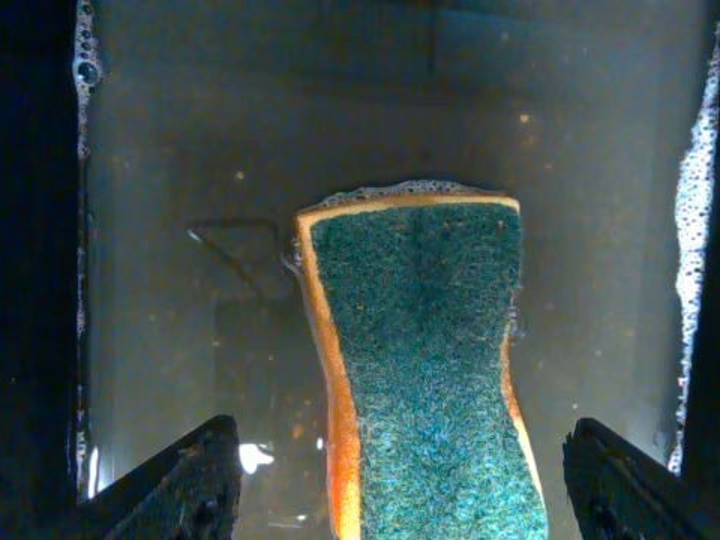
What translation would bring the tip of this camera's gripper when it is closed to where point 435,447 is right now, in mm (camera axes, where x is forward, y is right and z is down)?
(22, 11, 9)

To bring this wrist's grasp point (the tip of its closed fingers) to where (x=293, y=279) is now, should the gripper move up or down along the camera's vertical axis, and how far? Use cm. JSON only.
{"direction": "up", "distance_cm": 3.1}

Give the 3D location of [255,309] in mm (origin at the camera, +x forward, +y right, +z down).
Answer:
(135, -28, 11)

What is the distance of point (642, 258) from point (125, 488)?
0.467 ft

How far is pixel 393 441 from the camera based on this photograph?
0.116m

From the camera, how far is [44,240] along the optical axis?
0.116 meters

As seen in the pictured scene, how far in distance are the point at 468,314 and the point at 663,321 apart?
74 millimetres

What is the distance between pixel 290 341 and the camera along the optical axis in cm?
13.6

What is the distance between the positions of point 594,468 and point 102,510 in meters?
0.079

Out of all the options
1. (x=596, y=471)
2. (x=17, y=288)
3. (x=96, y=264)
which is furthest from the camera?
(x=96, y=264)

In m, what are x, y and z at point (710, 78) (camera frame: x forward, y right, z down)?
(0.137, 0.106, -0.058)

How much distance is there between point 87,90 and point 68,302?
53 mm

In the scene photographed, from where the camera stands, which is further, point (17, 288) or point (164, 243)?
point (164, 243)

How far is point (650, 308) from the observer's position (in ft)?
0.467

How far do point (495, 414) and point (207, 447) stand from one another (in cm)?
6.7

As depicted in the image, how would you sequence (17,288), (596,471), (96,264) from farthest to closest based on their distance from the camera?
(96,264)
(17,288)
(596,471)

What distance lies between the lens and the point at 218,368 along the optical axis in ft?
0.444

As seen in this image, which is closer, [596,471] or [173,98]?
[596,471]

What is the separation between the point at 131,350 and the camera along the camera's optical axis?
0.133 m

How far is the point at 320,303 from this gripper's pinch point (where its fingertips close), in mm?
37

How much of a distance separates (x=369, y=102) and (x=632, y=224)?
0.086 meters

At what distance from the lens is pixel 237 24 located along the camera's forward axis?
0.423ft

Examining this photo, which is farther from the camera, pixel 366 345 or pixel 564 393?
pixel 564 393

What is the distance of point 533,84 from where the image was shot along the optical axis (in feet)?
0.442

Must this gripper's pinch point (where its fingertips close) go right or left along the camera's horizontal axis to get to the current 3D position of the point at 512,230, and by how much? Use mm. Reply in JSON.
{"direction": "right", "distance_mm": 28}

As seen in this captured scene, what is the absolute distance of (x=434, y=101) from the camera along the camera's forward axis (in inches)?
5.26

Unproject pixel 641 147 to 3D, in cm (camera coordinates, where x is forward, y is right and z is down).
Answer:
(13.8, 8.4, -3.7)
